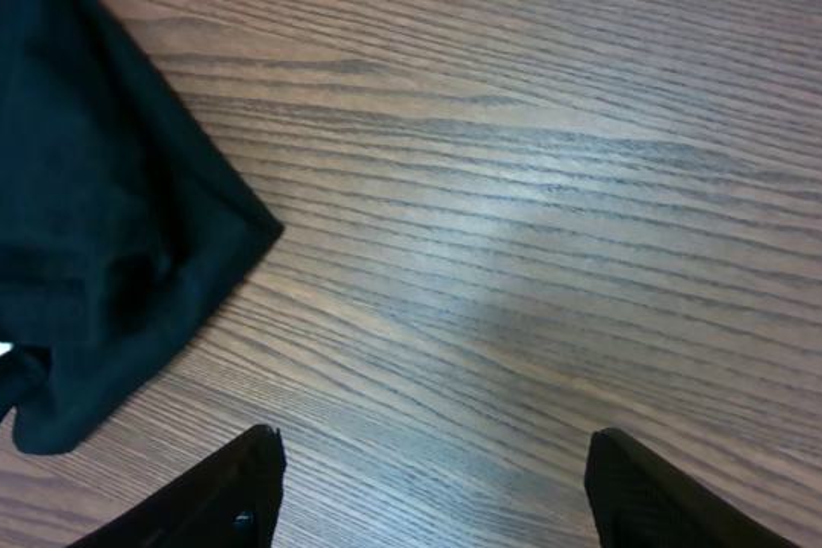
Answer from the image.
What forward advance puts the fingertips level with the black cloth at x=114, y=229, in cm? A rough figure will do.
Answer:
16 centimetres.
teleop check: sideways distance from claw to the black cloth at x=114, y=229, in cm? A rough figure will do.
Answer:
Left by 16 centimetres.
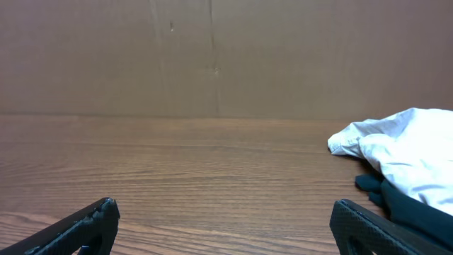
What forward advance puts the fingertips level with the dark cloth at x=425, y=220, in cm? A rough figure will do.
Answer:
11 centimetres.
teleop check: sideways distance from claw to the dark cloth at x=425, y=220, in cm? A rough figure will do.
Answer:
Right by 21 centimetres.
